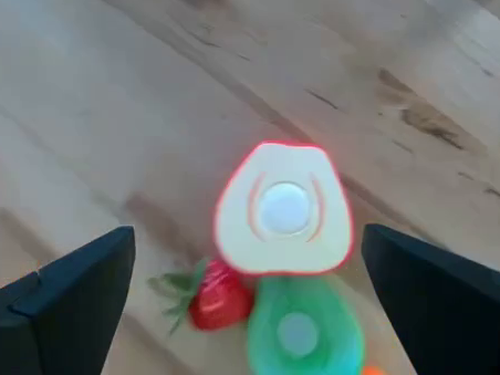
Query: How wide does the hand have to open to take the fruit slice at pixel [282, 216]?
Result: 2.0in
